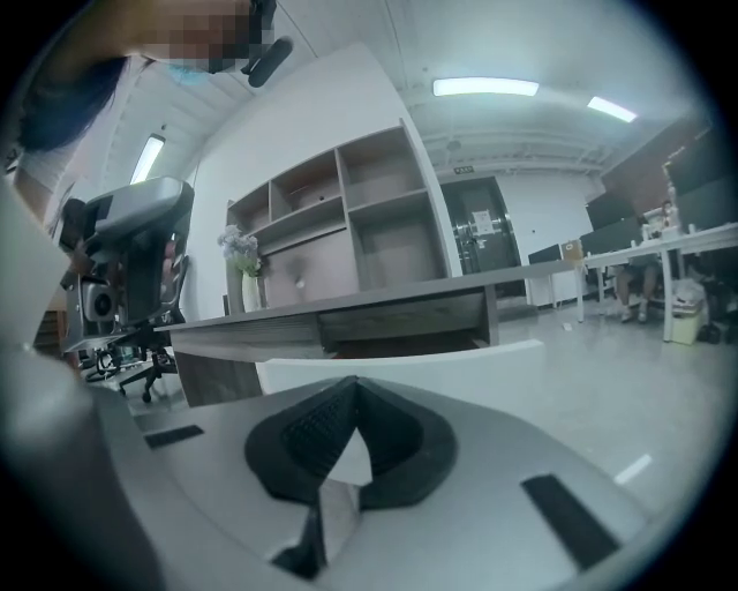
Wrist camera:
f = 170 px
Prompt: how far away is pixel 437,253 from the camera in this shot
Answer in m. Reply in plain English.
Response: Pixel 437,253 is at a depth of 0.529 m.

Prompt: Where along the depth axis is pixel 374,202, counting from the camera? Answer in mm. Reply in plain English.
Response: Along the camera's viewing axis, pixel 374,202 is 478 mm out.

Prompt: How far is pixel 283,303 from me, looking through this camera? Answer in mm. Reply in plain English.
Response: Relative to the camera, pixel 283,303 sits at a depth of 752 mm.

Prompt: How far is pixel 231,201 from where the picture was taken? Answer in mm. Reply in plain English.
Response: Pixel 231,201 lies at roughly 701 mm from the camera.

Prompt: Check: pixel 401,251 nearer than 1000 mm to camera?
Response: Yes

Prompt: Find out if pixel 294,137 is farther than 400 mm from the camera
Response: Yes

